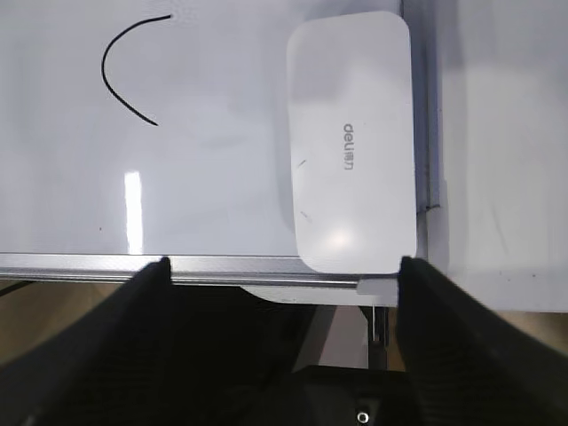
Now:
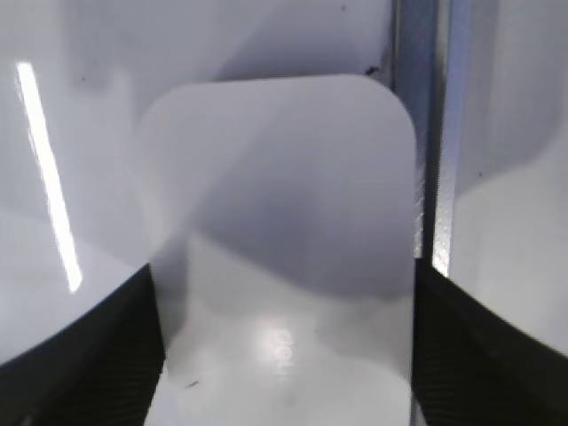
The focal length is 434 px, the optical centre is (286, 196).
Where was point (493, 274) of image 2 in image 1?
[471, 146]
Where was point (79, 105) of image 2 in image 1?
[253, 50]
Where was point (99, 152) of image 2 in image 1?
[258, 74]
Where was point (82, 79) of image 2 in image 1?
[256, 38]
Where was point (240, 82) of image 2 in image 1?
[332, 17]
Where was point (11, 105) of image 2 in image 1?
[221, 52]
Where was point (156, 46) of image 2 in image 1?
[292, 21]
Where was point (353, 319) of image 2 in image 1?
[380, 124]
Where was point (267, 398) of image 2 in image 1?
[336, 170]
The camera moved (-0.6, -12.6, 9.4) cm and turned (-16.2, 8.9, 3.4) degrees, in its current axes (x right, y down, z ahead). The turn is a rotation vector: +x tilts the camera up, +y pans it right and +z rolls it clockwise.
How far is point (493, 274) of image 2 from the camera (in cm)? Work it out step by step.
In image 1: (471, 146)
Lens distortion: small
Without the rotation = (471, 146) rotated by (16.2, -8.9, -3.4) degrees = (399, 11)
Disparity in y = 11 - 274 = -263 px
Pixels from centre = 11 - 196 = -185 px
Depth = (focal length * move down - pixels from centre * move ahead) / disparity = (434 * (-12.6) - (-185) * 9.4) / (-263) = (-5468.4 - (-1739)) / (-263) = -3729.4 / (-263) = 14.2 cm
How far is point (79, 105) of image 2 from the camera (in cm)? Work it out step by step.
In image 1: (253, 50)
Lens distortion: small
Without the rotation = (253, 50) rotated by (16.2, -8.9, -3.4) degrees = (158, -108)
Disparity in y = -108 - 105 = -213 px
Pixels from centre = -108 - 196 = -304 px
Depth = (focal length * move down - pixels from centre * move ahead) / disparity = (434 * (-12.6) - (-304) * 9.4) / (-213) = (-5468.4 - (-2857.6)) / (-213) = -2610.8 / (-213) = 12.3 cm
